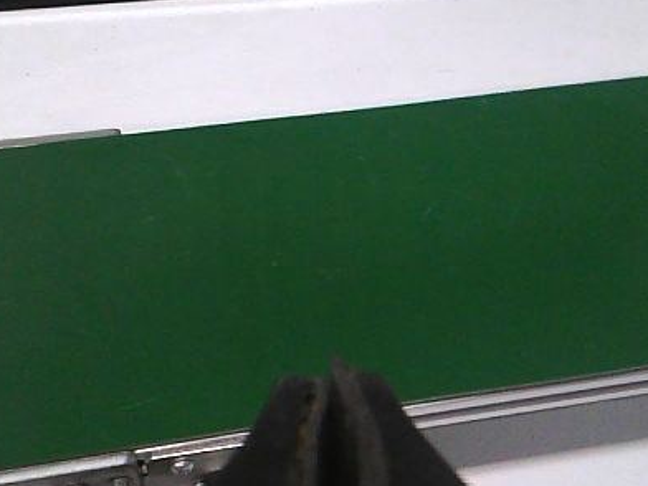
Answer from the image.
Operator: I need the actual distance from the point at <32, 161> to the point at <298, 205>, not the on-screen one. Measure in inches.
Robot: about 4.7 inches
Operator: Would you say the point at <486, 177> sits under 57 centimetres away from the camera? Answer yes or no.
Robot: yes
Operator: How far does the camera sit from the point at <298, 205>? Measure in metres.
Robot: about 0.345 metres
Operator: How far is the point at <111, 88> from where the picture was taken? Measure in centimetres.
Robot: about 48.3 centimetres
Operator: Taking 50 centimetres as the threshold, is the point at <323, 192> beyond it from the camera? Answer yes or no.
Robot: no
